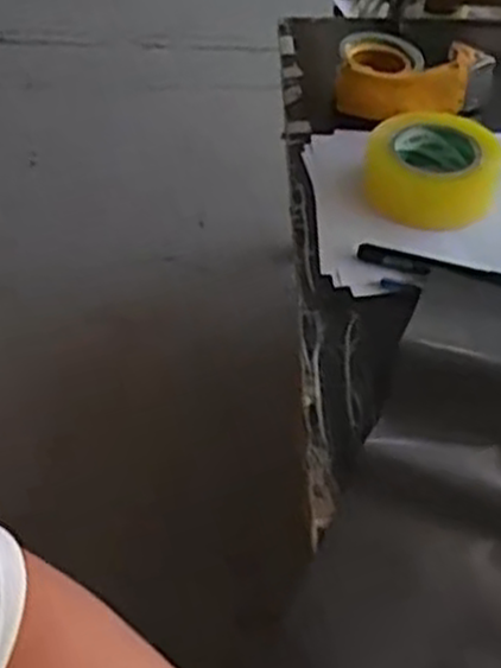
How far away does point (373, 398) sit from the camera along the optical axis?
2.232 ft

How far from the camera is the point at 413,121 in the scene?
873 millimetres

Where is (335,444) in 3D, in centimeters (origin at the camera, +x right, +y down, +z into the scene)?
(6.1, 7.9, 66.0)

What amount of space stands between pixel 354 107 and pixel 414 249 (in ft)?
0.768

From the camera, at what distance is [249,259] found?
2197 mm

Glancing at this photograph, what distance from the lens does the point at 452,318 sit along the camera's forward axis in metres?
0.719

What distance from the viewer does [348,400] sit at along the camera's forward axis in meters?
0.688

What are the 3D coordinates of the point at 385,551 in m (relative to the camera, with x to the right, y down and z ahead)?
(0.087, 0.139, 0.592)

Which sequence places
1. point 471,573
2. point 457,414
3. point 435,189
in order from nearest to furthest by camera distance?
1. point 471,573
2. point 457,414
3. point 435,189

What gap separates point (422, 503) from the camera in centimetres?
61.6

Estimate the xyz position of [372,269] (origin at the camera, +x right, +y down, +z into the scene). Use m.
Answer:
(0.104, -0.055, 0.783)

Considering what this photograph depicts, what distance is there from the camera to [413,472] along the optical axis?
631 millimetres

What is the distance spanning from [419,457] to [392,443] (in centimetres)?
2.1

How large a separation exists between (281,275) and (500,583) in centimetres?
163.7

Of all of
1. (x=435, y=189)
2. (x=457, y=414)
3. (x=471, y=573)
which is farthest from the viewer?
(x=435, y=189)

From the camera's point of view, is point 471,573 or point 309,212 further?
point 309,212

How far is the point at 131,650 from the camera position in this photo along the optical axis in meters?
0.382

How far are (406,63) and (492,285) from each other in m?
0.307

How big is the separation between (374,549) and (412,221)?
1.117 ft

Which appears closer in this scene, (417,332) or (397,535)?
(397,535)

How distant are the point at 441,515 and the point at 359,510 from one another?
0.054 m

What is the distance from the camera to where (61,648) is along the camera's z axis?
1.197ft

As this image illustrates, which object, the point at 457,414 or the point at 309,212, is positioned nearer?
the point at 457,414
